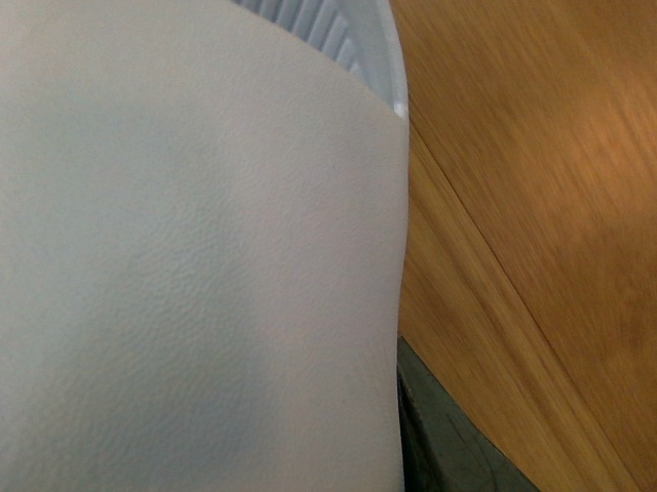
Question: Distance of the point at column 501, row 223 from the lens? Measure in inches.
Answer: Approx. 6.2 in

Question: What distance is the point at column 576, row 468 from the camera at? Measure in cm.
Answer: Approx. 16.1 cm

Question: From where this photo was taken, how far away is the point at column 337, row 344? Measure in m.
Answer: Approx. 0.065 m

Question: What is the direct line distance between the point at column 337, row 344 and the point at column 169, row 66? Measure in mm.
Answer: Approx. 49 mm

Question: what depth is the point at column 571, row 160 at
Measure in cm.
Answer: Approx. 15.9 cm

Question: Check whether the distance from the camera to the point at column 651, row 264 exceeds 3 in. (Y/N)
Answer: Y

